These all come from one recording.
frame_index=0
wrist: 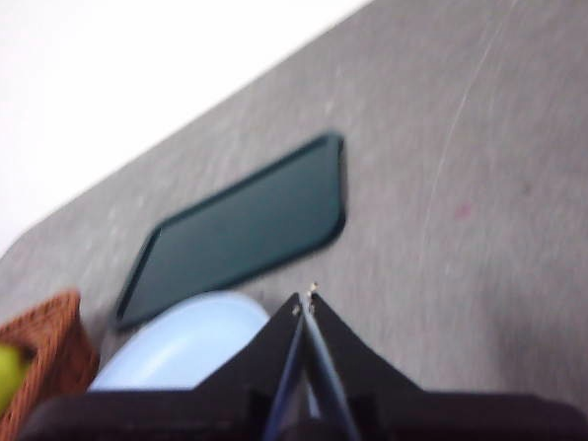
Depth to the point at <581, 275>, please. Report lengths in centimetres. Looks like 20.6 cm.
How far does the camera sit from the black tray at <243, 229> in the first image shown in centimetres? 41.0 cm.
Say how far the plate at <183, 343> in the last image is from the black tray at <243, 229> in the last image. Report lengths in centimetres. I'd say 11.7 cm.
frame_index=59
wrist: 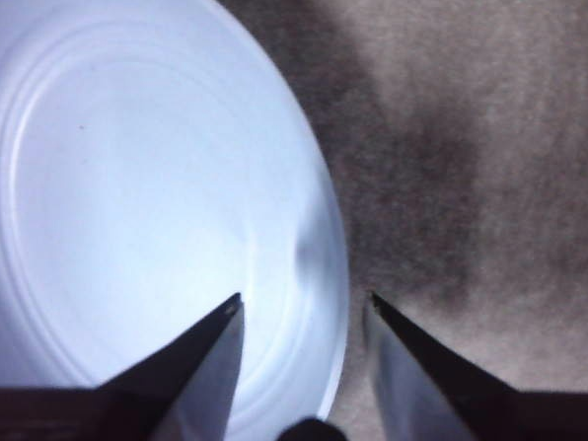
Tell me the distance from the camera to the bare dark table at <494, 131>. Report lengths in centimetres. Roughly 11.6 cm from the viewpoint.
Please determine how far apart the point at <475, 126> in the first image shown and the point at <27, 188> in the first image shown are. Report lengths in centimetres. Estimated: 90.0 cm.
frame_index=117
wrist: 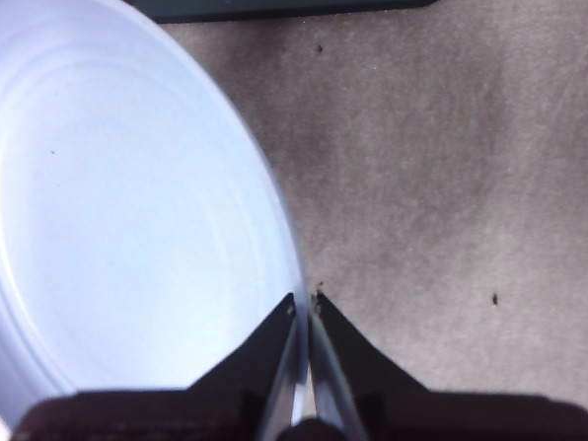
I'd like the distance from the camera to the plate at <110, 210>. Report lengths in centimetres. Maybe 18.6 cm.
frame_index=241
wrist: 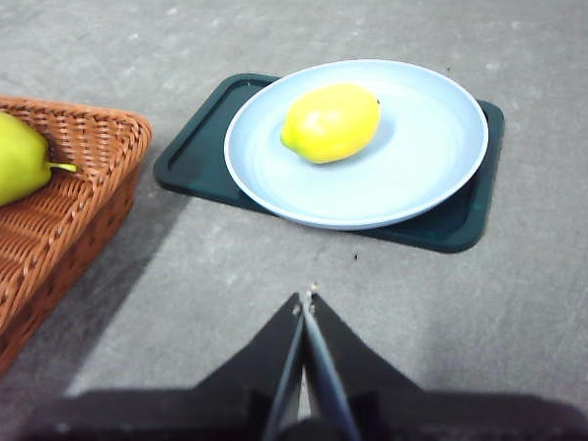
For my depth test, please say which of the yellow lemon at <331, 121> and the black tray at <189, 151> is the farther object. The black tray is deeper.
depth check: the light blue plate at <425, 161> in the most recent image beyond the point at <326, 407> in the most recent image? yep
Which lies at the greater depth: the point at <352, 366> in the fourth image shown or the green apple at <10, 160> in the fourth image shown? The green apple at <10, 160> in the fourth image shown sits farther back.
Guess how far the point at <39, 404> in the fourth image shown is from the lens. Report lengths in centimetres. It's 26.2 cm away.
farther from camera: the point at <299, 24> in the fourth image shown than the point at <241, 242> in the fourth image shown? yep
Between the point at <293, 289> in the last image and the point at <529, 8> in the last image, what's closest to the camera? Going with the point at <293, 289> in the last image.
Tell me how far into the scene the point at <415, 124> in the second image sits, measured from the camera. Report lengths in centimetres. Close to 12.5 cm.
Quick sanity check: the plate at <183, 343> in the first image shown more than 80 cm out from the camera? nope
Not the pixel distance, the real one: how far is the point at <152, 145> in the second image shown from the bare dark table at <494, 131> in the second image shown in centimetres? Roughly 10.4 cm in a straight line.
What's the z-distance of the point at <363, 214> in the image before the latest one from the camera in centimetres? Approximately 24.3 cm.
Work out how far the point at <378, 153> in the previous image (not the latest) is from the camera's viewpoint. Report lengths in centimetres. Close to 24.0 cm.
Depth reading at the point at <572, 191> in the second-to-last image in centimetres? The camera is 20.0 cm from the point at <572, 191> in the second-to-last image.
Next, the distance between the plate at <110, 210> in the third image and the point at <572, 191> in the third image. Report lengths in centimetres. 20.3 cm
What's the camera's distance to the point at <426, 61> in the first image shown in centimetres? 42.9 cm.
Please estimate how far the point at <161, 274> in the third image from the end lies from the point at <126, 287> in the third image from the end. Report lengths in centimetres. Somewhere around 1.7 cm.
